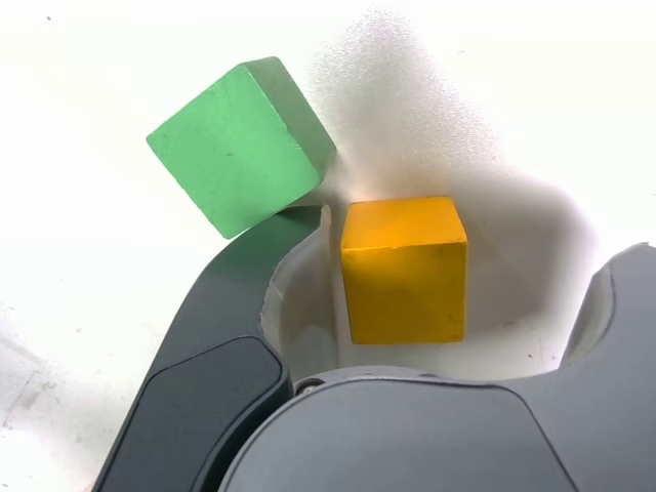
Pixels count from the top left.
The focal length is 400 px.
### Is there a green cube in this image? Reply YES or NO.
YES.

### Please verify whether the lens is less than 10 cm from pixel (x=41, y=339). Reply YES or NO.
NO.

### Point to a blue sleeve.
I'd need a view that shows the blue sleeve, and this one doesn't.

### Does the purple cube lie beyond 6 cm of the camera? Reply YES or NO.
I don't see any purple cube in this image.

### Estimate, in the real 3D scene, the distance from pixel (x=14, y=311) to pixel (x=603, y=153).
Roughly 28.8 cm in a straight line.

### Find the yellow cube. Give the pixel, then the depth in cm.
(x=404, y=270), 12.3 cm

